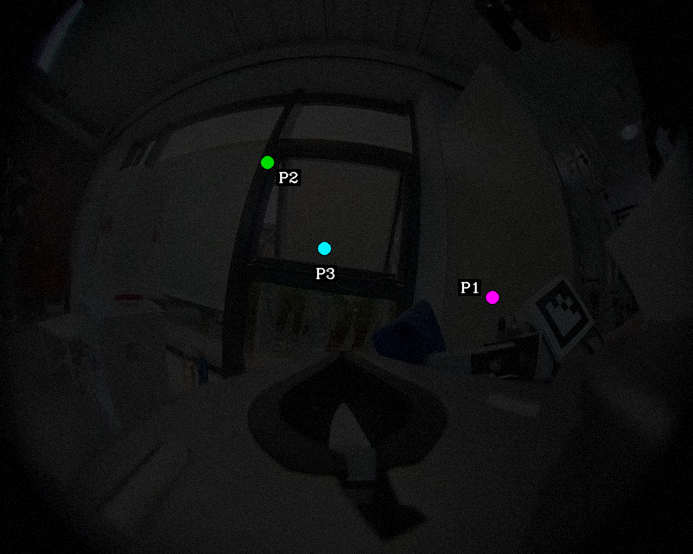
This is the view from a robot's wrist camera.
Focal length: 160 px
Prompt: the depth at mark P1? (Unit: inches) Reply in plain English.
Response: Estimated at 12.4 inches.

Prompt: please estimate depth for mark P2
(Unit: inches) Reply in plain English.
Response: I'd say 32.3 inches.

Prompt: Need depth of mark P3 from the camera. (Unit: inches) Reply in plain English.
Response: The depth is 41.0 inches.

